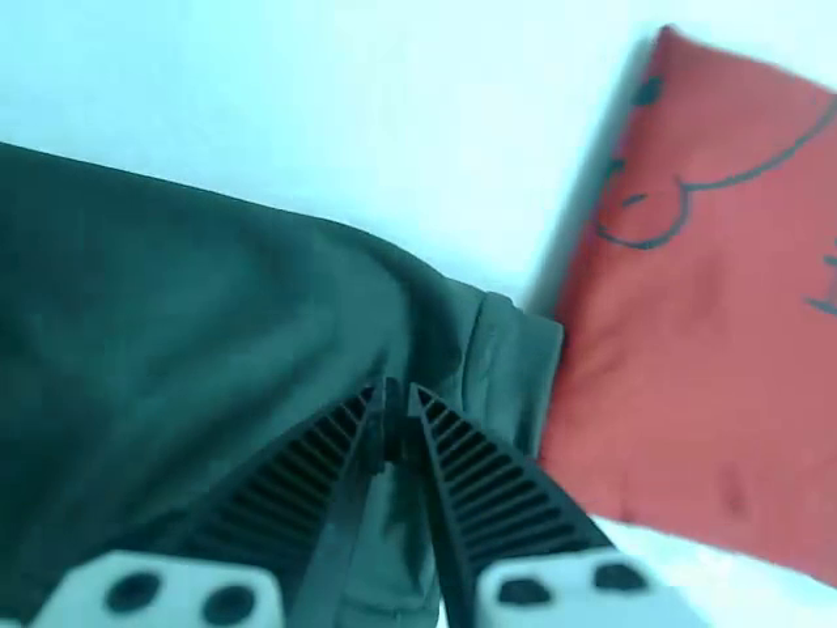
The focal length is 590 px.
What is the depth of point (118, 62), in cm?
17.3
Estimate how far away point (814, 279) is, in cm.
17.5
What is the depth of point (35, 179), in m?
0.17
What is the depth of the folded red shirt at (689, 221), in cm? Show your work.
Physical span ≈ 15.1 cm
Opposite edges: (689, 41), (689, 538)
Apparent span = 538 - 41 = 497 px
Distance from the camera = focal length * physical span / apparent span = 590 * 15.1 / 497 = 17.9 cm
